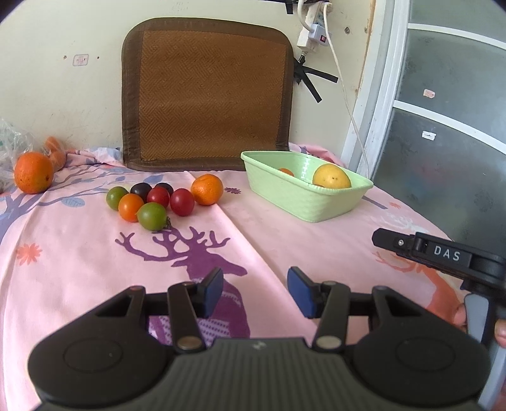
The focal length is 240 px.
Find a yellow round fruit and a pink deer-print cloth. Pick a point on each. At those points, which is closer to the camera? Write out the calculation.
Yellow round fruit: at (331, 176), depth ≈ 32.8 cm
Pink deer-print cloth: at (79, 269), depth ≈ 14.9 cm
Depths: 14.9 < 32.8
Closer to the camera: pink deer-print cloth
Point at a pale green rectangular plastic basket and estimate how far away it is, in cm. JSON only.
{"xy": [297, 202], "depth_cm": 29.4}
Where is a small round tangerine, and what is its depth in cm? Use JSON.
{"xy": [207, 190], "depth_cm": 27.3}
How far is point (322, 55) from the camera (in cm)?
51.5
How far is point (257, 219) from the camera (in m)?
0.281
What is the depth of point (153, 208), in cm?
21.0
